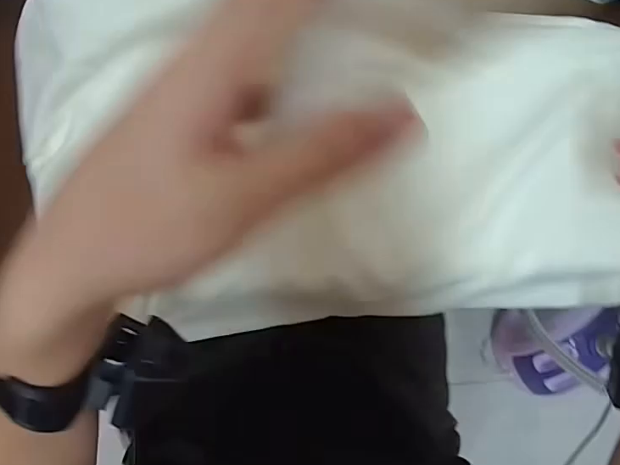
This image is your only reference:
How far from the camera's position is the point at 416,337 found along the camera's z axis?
563 mm

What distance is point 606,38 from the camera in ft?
1.23

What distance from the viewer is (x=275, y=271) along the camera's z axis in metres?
0.38

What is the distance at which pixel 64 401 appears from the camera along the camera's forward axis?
0.637ft

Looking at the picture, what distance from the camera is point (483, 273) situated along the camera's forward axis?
1.259 feet

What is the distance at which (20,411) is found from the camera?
18.8 cm

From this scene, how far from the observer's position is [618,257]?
1.259ft

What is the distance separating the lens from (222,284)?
0.39 meters

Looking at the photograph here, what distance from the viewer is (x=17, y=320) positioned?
0.16 m
